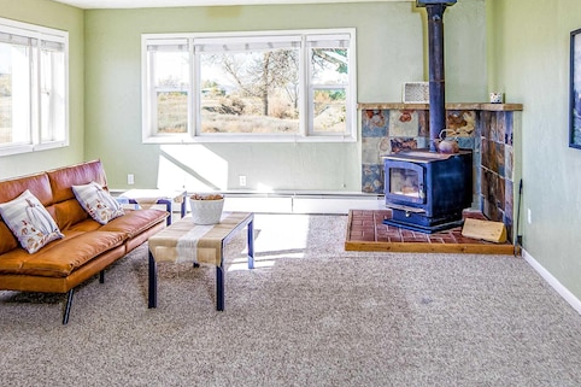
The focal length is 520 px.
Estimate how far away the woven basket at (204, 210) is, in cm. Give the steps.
Edges: (189, 205), (223, 205)
True size ≈ 24.6 cm
Size in the image = 223 - 189 = 34 px
Depth = focal length · true size / size in the image = 520 · 24.6 / 34 = 376.2 cm
